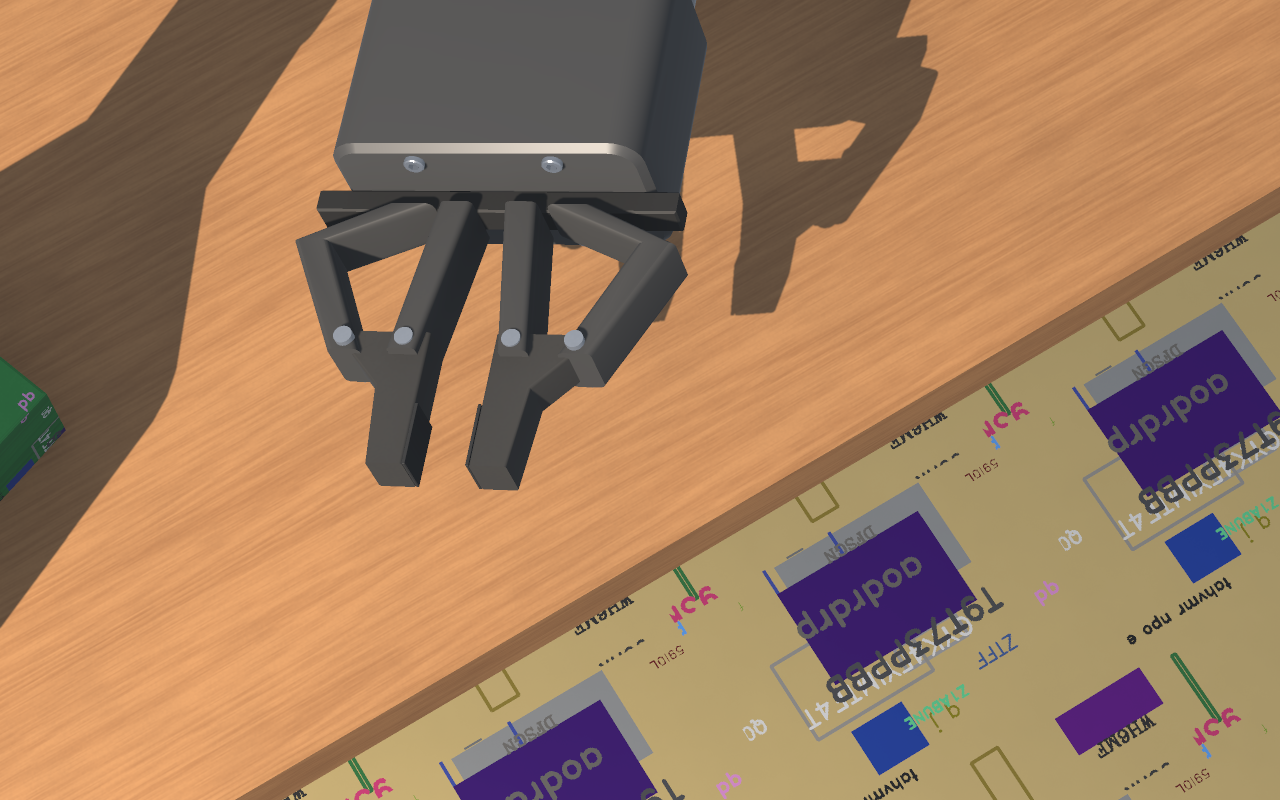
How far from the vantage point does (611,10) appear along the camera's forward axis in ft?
2.393

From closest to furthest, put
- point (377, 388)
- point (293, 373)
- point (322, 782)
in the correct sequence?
point (377, 388) → point (293, 373) → point (322, 782)

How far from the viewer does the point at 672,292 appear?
718 mm

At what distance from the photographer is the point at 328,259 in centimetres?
73.0

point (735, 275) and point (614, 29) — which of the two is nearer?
point (614, 29)

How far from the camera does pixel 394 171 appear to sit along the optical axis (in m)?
0.733

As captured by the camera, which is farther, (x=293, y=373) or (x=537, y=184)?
(x=293, y=373)

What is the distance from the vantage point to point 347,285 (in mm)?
736

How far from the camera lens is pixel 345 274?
739 millimetres

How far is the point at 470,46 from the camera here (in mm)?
734

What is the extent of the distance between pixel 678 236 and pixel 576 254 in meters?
0.028

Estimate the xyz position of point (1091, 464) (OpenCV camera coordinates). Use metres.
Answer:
(0.263, 0.038, 1.806)

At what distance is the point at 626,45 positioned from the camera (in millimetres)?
723

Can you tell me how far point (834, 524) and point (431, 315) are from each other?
1092mm

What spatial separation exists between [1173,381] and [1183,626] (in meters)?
0.149

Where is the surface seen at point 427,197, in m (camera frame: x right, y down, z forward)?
(-0.050, -0.048, 0.736)

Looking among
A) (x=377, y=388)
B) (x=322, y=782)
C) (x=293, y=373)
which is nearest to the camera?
(x=377, y=388)

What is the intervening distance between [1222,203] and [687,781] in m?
0.957

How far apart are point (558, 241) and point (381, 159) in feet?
0.161

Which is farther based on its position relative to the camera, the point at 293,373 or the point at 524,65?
the point at 293,373

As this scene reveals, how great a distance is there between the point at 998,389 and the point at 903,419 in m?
1.004

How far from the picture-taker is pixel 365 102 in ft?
2.405

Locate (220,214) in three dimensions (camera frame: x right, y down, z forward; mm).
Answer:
(-112, -50, 831)
